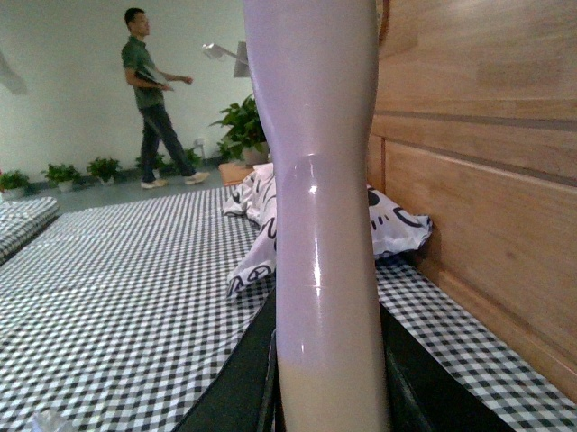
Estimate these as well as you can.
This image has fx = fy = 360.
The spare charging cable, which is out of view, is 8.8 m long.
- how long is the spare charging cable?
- 8.8 m
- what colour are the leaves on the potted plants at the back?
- The leaves are green.
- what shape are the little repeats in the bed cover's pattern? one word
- Square
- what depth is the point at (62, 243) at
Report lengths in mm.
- Looking through the camera, the point at (62, 243) is about 1204 mm away.
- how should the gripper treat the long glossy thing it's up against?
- Grip it firmly but gently, since its smooth shiny surface could slip.
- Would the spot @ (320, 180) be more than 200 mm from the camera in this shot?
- No
